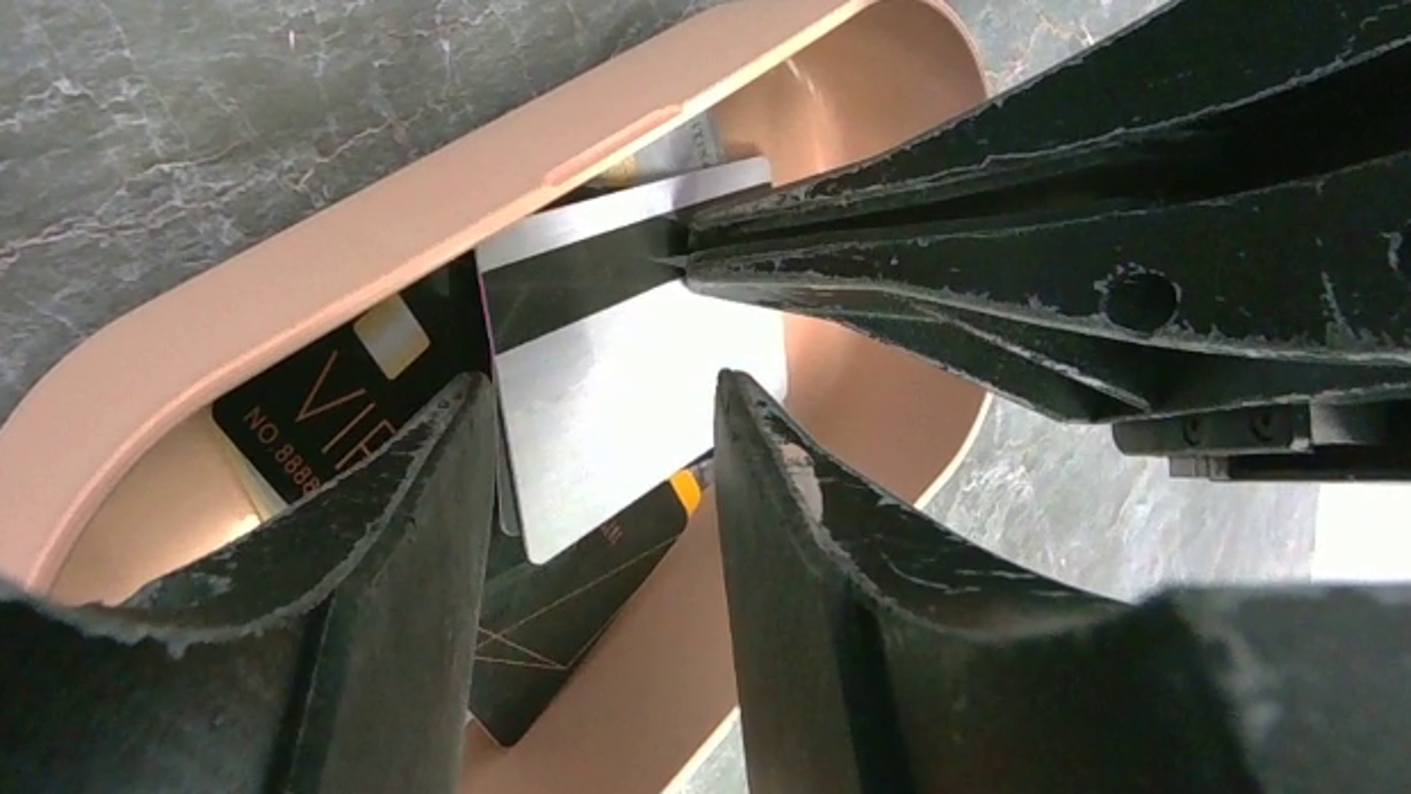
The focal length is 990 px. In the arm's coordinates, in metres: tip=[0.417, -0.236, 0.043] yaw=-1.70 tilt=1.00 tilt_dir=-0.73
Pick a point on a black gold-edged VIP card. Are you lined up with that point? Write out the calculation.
Black gold-edged VIP card: at (317, 411)
Where the gripper would land if lowered straight down: (543, 375)
Gap right in the image: about -0.038 m
Gap up in the image: about 0.001 m
Image right, in the arm's axes = (cos(yaw), sin(yaw)) = (cos(-1.70), sin(-1.70)) = (-0.129, -0.992)
Image up, in the arm's axes = (-sin(yaw), cos(yaw)) = (0.992, -0.129)
Move = gap right * image right + gap up * image up = -0.038 * (-0.129, -0.992) + 0.001 * (0.992, -0.129) = (0.006, 0.038) m
Target = tip + move = (0.417, -0.236) + (0.006, 0.038) = (0.423, -0.198) m
Distance to move = sqrt(0.006^2 + 0.038^2) = 0.038 m
Lined up (within 0.02 m)? 0.038 >= 0.02, so no
